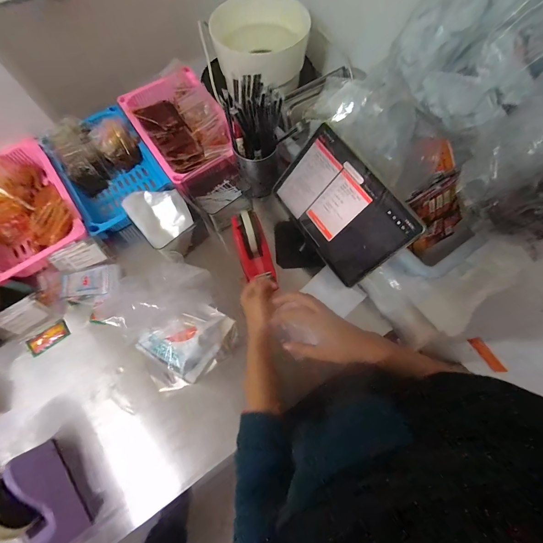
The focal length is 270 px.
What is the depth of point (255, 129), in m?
0.499
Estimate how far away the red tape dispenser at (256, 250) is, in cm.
52.9
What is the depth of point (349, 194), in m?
0.481
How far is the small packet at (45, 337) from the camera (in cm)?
53.9
